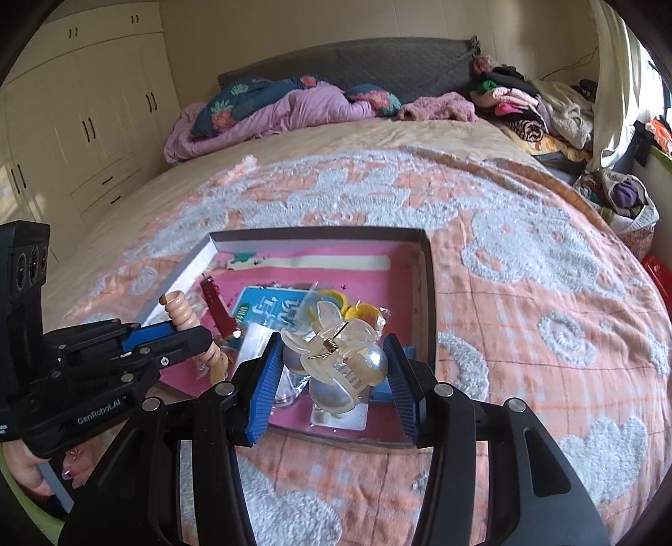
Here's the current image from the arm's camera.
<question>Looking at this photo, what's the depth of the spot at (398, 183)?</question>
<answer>around 47.2 centimeters</answer>
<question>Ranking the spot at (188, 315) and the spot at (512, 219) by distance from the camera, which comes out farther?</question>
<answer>the spot at (512, 219)</answer>
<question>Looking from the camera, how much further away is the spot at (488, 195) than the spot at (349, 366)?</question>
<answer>around 30.6 centimeters</answer>
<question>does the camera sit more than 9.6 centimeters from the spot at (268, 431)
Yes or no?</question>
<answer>yes</answer>
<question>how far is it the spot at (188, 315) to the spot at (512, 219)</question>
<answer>around 43.7 centimeters</answer>
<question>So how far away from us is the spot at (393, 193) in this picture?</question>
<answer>around 44.1 centimeters</answer>
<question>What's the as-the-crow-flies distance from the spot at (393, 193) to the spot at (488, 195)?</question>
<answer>around 18.5 centimeters</answer>
